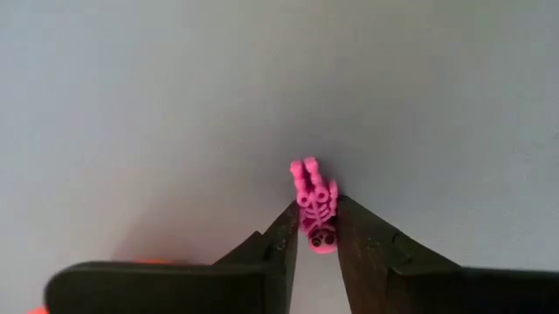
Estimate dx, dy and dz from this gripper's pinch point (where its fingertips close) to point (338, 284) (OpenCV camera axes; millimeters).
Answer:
(14, 33, 9)

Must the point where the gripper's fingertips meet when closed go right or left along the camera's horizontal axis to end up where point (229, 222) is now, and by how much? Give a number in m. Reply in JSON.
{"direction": "left", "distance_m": 0.032}

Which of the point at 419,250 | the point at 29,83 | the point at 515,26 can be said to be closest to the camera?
the point at 419,250

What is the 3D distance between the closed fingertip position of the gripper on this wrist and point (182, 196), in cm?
5.1

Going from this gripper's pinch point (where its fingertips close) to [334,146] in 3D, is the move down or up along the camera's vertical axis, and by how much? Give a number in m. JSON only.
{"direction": "up", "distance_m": 0.024}

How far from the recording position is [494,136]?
94 mm

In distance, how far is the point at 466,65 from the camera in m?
0.09

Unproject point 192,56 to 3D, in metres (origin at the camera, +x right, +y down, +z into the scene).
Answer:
(-0.032, -0.037, 0.100)

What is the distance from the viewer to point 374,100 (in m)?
0.10

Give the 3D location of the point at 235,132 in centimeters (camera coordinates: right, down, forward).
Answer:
(-1.7, -1.0, 10.5)

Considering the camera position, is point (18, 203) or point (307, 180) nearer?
point (307, 180)

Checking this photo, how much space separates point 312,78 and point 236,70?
2.7 cm

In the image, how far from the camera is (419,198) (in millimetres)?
104

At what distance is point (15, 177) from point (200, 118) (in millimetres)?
92

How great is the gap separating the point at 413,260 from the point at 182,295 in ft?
0.15

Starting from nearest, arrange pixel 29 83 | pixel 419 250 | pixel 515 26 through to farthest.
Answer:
pixel 419 250 → pixel 515 26 → pixel 29 83

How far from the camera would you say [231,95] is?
0.334ft

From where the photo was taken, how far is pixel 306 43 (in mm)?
94

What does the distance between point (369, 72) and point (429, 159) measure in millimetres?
37

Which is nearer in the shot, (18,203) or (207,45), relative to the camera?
(207,45)

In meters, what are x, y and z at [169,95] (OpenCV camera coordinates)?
(-0.042, -0.024, 0.105)

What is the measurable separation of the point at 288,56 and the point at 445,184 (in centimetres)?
7.2

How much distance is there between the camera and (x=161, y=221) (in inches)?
4.74

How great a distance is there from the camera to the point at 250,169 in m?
0.11

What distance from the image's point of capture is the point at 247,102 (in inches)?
4.00

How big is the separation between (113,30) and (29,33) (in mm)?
34
